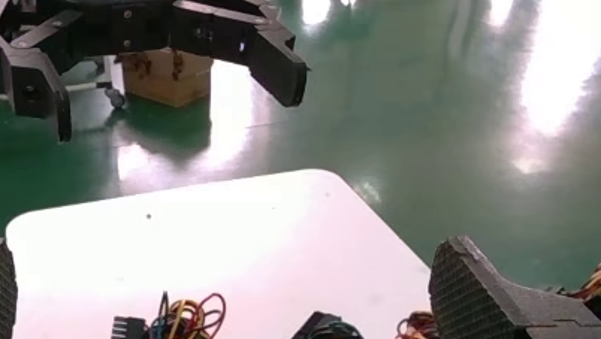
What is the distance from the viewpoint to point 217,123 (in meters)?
2.768

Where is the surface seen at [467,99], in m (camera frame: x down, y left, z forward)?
(-0.311, -0.733, 3.187)

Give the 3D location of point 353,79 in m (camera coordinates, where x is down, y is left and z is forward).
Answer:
(-0.427, -0.237, 3.295)

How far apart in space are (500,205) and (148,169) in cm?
124.0

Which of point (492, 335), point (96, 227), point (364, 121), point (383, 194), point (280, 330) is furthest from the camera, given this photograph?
point (364, 121)

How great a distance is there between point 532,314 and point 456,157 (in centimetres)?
261.5

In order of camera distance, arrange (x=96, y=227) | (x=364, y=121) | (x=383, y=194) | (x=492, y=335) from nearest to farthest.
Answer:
(x=492, y=335) < (x=96, y=227) < (x=383, y=194) < (x=364, y=121)

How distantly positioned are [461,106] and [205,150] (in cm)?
121.3

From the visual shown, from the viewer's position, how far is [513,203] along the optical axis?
2.421m

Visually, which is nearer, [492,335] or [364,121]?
[492,335]

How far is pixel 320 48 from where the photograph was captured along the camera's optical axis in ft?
12.025

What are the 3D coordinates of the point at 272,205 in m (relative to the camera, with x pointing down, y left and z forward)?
(0.058, 0.047, 1.046)

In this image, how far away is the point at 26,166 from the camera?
228.8 cm

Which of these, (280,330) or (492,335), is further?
(280,330)

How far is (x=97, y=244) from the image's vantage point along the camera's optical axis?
0.911 m

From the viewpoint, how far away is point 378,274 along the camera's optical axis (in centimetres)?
91.3

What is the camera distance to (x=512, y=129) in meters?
2.928

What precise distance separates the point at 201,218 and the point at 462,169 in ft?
5.821

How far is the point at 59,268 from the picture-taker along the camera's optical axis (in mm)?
855

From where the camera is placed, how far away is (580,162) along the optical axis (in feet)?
8.939

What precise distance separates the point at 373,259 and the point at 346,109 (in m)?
2.083

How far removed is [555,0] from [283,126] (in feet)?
8.663
